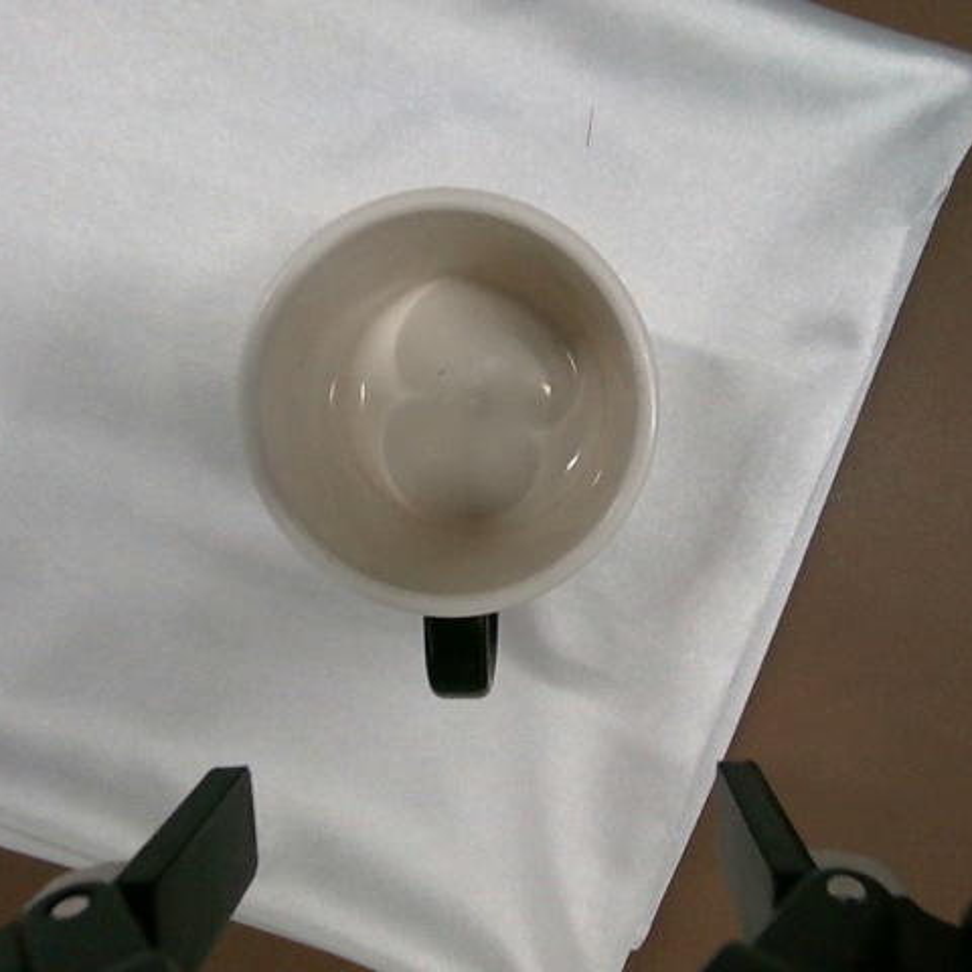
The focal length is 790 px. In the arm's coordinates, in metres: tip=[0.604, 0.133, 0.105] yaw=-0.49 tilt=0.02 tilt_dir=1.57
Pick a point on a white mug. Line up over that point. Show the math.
White mug: at (448, 397)
Where the gripper would land: (507, 637)
Offset right in the picture ≈ -0.017 m
Offset up in the picture ≈ 0.081 m
Picture right, in the arm's axes = (cos(yaw), sin(yaw)) = (cos(-0.49), sin(-0.49)) = (0.882, -0.471)
Picture up, in the arm's axes = (-sin(yaw), cos(yaw)) = (0.471, 0.882)
Move = offset right × picture right + offset up × picture up = -0.017 × (0.882, -0.471) + 0.081 × (0.471, 0.882) = (0.023, 0.079) m
New position = tip + move = (0.604, 0.133) + (0.023, 0.079) = (0.627, 0.212) m
Length of the move = √(0.023² + 0.079²) = 0.082 m
Lined up already (within 0.02 m)? 0.082 ≥ 0.02, so no
